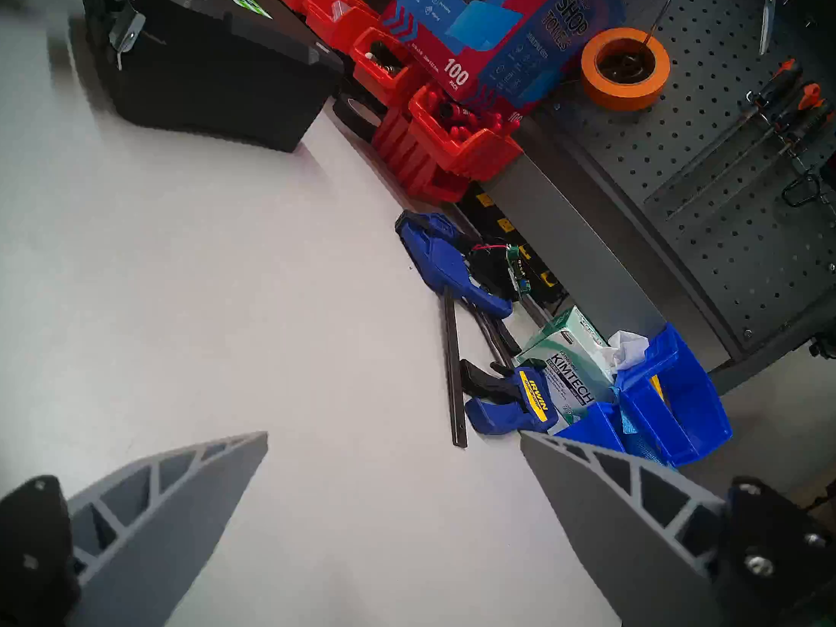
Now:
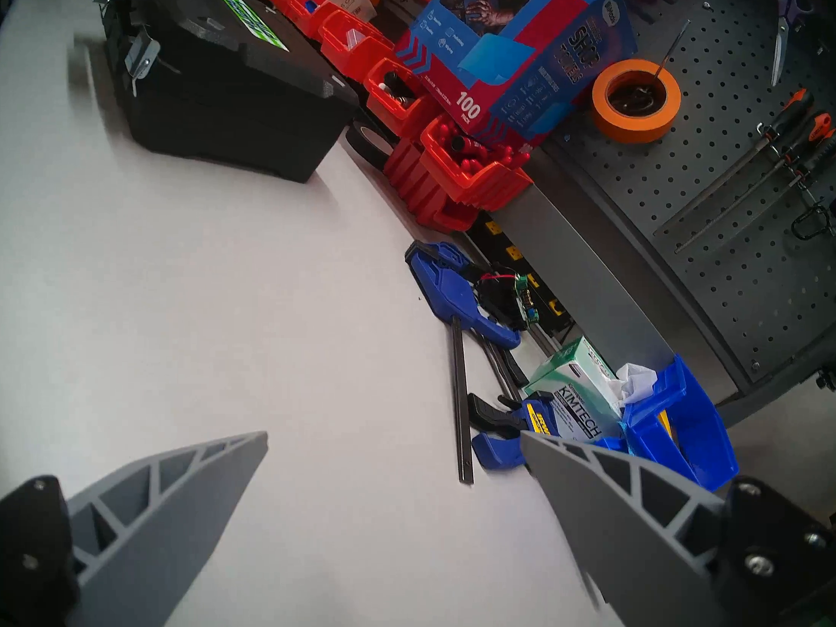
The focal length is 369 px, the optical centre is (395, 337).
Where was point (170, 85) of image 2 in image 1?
[155, 57]
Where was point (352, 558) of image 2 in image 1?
[349, 518]
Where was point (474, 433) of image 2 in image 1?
[466, 397]
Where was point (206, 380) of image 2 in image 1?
[198, 346]
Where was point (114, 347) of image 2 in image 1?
[105, 315]
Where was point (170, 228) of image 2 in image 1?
[157, 199]
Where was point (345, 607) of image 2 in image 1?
[344, 567]
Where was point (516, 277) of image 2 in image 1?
[507, 247]
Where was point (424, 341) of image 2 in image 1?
[417, 311]
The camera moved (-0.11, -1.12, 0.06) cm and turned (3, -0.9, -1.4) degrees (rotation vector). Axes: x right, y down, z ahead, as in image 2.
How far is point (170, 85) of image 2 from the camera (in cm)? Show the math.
Same point in image 1: (155, 57)
Lens distortion: too large to triangulate
Estimated depth ≈ 23.8 cm
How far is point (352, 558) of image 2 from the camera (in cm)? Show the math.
Same point in image 1: (349, 518)
Lens distortion: too large to triangulate
Estimated depth ≈ 19.8 cm
